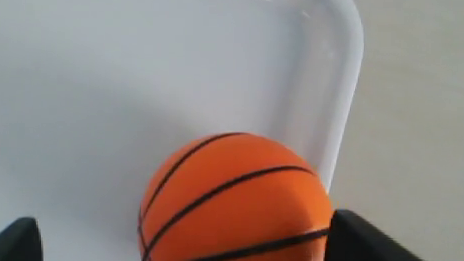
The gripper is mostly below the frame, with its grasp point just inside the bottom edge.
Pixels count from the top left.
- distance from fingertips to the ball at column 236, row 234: 1.5 centimeters
